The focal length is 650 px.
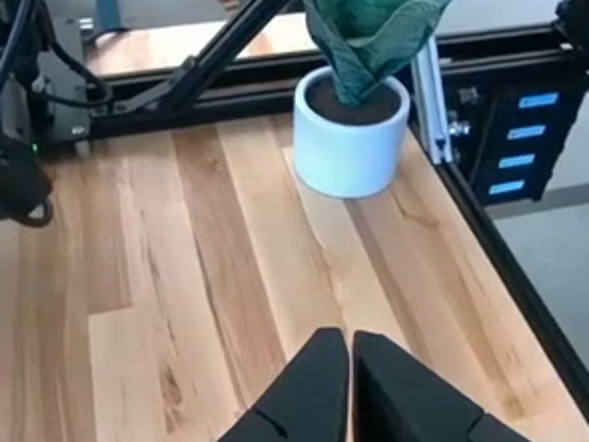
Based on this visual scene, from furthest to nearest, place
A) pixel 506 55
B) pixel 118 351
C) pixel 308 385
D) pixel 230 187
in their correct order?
1. pixel 506 55
2. pixel 230 187
3. pixel 118 351
4. pixel 308 385

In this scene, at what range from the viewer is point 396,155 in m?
0.574

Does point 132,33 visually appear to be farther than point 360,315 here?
Yes

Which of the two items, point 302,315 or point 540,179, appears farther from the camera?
point 540,179

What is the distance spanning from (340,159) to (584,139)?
1.834 meters

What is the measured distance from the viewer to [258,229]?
0.549 m

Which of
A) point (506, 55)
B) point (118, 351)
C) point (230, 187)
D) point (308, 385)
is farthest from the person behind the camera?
point (506, 55)

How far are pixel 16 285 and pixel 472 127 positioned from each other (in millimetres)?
508

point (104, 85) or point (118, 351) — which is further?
point (104, 85)

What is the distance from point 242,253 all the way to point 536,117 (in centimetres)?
41.6

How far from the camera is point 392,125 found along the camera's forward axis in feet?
1.754

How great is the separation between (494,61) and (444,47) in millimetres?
56

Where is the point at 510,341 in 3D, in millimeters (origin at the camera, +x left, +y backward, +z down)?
(-160, -474, 89)

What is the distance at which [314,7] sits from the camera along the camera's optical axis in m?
0.485

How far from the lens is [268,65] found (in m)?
0.684

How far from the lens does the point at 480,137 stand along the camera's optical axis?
0.753 m

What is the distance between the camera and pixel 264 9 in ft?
1.902

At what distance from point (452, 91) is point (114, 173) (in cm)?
36.5

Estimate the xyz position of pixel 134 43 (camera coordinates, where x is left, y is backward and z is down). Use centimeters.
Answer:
(17.9, -73.7, -19.9)

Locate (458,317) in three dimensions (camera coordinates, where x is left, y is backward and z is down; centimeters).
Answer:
(-12.5, -48.9, 7.3)

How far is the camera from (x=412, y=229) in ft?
1.820

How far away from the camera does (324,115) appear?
0.557 m

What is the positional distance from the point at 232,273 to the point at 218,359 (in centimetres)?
8.0
